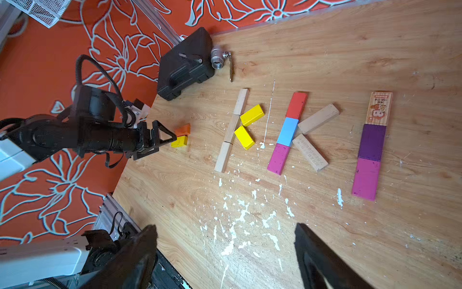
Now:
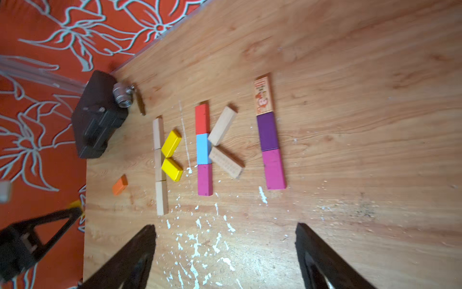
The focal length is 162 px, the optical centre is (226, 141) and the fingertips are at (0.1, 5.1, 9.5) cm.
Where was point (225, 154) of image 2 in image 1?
[312, 145]
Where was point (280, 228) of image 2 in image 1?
[348, 234]
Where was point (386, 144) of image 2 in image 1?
out of view
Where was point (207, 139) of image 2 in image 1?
[297, 125]
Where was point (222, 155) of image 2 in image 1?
[309, 144]
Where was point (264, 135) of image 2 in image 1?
[366, 144]
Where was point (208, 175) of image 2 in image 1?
[285, 157]
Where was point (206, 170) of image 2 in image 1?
[285, 151]
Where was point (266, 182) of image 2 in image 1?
[350, 187]
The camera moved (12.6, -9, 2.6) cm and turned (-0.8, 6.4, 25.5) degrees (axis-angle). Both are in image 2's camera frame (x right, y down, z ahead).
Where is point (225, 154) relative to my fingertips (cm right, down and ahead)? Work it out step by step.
Same point in image 1: (312, 145)
Lens distortion: small
With the camera's turn undone = (312, 145) rotated by (0.8, -6.4, -25.5) degrees = (284, 111)
Shift in x = 284 - 225 = 59 px
Pixels from centre = 284 - 226 = 58 px
Depth = (focal length * move right - pixels from centre * move ahead) / shift = (162 * 12.6 - 58 * 2.6) / 59 = (2041.2 - 150.8) / 59 = 1890.4 / 59 = 32.0 cm
Right of the camera = (x - centre x) * depth / focal length = (225 - 226) * 32.0 / 162 = -0.2 cm
Down from the camera = (y - centre y) * depth / focal length = (154 - 141) * 32.0 / 162 = 2.6 cm
Offset = (right, down, depth) - fingertips = (-0.2, 2.6, 32.0) - (0.1, 5.1, 9.5) = (-0.3, -2.5, 22.5) cm
Between the fingers? no
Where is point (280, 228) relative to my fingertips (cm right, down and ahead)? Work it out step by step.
Same point in image 1: (348, 234)
Lens distortion: small
With the camera's turn undone = (348, 234) rotated by (0.8, -6.4, -25.5) degrees = (346, 171)
Shift in x = 346 - 280 = 66 px
Pixels from centre = 346 - 226 = 120 px
Depth = (focal length * move right - pixels from centre * move ahead) / shift = (162 * 12.6 - 120 * 2.6) / 66 = (2041.2 - 312) / 66 = 1729.2 / 66 = 26.2 cm
Right of the camera ≈ 8.8 cm
Down from the camera ≈ 13.2 cm
Offset = (right, down, depth) - fingertips = (8.8, 13.2, 26.2) - (0.1, 5.1, 9.5) = (8.7, 8.1, 16.7) cm
Between the fingers? no
